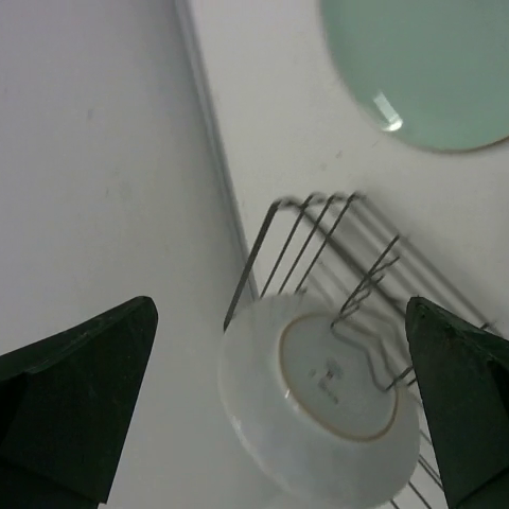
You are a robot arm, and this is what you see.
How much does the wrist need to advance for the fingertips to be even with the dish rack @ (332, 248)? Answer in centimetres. about 22.9 cm
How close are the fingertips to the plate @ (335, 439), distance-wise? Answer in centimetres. about 21.1 cm
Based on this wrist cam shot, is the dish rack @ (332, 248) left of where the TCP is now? no
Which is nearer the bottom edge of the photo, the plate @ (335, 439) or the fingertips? the plate @ (335, 439)
